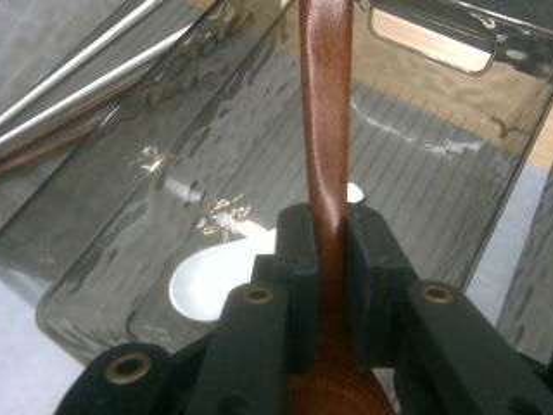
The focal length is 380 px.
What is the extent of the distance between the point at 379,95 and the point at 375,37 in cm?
4.1

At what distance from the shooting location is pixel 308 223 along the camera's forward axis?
9.2 centimetres

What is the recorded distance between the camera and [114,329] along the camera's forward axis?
0.235 meters

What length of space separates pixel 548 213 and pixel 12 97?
1.296ft

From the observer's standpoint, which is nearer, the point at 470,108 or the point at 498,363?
the point at 498,363

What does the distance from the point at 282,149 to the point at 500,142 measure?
6.00 inches

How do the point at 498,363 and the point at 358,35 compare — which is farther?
the point at 358,35

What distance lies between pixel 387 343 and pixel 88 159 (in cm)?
18.5

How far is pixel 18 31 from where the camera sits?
287 millimetres

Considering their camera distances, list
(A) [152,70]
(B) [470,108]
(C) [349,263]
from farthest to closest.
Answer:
(B) [470,108]
(A) [152,70]
(C) [349,263]

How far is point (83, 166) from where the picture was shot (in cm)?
20.3

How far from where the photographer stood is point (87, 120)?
29.7 cm

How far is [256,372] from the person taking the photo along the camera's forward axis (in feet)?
0.169

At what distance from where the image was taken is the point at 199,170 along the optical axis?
0.884 ft

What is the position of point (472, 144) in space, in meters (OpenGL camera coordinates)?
(0.138, 0.044, -0.257)

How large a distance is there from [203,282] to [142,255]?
0.124ft

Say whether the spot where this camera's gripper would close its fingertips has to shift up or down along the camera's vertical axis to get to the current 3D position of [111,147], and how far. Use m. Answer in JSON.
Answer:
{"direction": "up", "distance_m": 0.040}

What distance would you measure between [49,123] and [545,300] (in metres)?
0.345

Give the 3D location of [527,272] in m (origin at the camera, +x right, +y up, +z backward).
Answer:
(0.142, -0.037, -0.205)

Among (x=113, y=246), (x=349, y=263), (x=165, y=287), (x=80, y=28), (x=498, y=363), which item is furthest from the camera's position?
(x=80, y=28)

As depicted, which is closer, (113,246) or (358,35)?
(113,246)

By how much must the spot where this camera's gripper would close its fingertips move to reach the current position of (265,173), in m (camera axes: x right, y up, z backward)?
(-0.021, 0.030, -0.152)

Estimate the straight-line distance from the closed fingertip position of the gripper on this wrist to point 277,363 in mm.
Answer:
63

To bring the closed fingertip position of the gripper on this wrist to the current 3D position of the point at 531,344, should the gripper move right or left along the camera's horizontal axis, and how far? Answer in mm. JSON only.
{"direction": "right", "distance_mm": 102}

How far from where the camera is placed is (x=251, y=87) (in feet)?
0.960

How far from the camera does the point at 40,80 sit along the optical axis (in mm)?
318

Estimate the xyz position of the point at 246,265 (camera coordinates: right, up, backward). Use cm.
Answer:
(-1.8, -3.5, -22.6)
